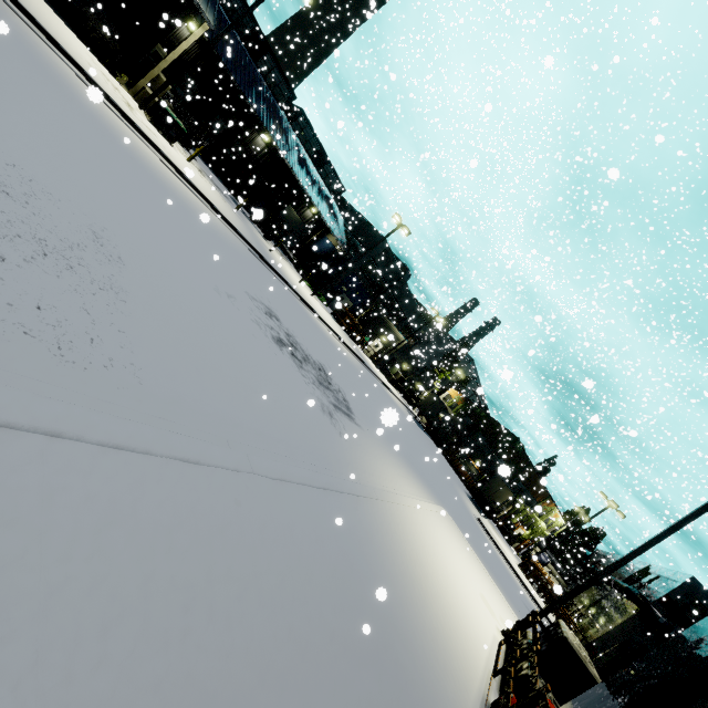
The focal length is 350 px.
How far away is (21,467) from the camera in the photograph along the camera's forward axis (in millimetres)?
2398

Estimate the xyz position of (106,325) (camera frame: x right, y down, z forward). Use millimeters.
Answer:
(-3236, -369, 4633)

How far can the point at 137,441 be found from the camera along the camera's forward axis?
11.1 feet

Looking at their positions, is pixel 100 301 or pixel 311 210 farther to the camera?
pixel 311 210

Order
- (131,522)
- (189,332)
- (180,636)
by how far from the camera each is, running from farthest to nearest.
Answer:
(189,332)
(131,522)
(180,636)

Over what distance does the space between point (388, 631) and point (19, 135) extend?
32.4ft

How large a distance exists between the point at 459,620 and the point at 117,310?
9.55 meters

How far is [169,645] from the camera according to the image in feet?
8.14

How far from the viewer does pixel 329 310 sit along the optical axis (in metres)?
40.8

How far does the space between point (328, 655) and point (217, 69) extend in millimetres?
38506

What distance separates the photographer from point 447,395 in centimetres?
6009

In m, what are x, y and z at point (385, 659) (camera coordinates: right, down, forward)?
(0.41, 3.98, 4.61)

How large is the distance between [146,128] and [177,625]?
1863 cm

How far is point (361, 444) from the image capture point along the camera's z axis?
12453 mm

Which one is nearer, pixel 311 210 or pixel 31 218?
pixel 31 218

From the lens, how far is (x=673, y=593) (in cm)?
2812

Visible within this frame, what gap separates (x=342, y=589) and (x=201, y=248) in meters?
10.3

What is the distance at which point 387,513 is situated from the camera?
29.0ft

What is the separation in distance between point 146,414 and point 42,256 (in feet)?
8.15

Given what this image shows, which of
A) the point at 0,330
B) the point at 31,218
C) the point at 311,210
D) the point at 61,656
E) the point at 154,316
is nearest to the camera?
the point at 61,656

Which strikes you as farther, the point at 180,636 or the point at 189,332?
the point at 189,332

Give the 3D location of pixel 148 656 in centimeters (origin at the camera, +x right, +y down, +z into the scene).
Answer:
(-134, 198, 232)

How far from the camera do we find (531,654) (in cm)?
729
